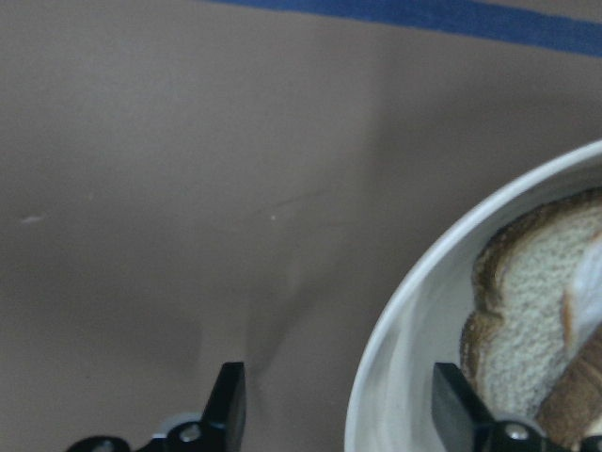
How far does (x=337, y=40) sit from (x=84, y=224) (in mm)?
97

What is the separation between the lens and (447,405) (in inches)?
5.16

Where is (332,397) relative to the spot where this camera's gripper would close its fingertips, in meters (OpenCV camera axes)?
(-0.001, 0.009, 0.011)

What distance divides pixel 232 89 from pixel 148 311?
7.9cm

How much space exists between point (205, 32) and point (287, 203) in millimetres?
56

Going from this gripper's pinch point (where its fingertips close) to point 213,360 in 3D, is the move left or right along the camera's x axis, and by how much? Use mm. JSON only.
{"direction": "left", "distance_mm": 45}

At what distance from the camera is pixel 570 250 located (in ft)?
0.47

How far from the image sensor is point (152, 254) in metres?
0.14

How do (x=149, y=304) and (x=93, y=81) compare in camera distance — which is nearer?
(x=93, y=81)

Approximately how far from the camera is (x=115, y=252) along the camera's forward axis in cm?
14.2

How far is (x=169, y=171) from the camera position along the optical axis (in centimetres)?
13.6

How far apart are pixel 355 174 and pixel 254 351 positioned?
0.242ft

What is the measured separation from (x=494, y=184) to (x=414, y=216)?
0.097 feet

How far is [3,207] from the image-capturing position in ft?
0.44

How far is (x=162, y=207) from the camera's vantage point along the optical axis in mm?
139

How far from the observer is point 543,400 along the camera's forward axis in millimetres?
146

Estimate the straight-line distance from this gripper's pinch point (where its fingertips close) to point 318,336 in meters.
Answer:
0.02

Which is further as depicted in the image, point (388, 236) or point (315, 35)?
point (388, 236)

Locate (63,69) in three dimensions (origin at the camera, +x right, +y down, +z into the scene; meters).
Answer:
(-0.068, -0.045, 0.123)

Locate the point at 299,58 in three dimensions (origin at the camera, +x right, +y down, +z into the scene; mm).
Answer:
(-1, -50, 130)

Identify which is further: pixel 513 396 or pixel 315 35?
pixel 513 396

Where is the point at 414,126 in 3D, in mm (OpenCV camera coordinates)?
(36, -33, 141)

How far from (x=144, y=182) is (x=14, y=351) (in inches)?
2.99

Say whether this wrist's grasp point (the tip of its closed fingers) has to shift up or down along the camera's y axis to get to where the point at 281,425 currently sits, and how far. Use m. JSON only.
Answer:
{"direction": "down", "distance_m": 0.021}

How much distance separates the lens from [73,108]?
0.417 feet
